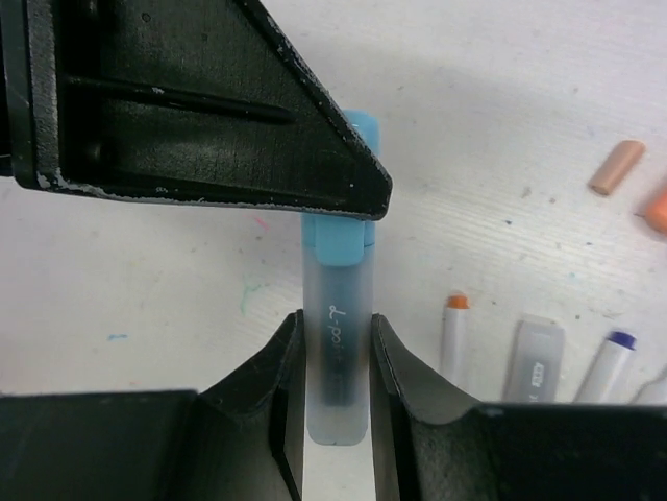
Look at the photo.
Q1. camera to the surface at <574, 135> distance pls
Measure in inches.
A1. 9.3 in.

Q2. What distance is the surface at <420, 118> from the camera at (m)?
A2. 0.259 m.

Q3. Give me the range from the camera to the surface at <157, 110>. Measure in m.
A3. 0.095 m.

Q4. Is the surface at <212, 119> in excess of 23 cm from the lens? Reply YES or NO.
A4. NO.

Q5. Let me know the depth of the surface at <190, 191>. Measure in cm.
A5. 9.6 cm.

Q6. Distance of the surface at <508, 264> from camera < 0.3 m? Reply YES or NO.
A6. YES.

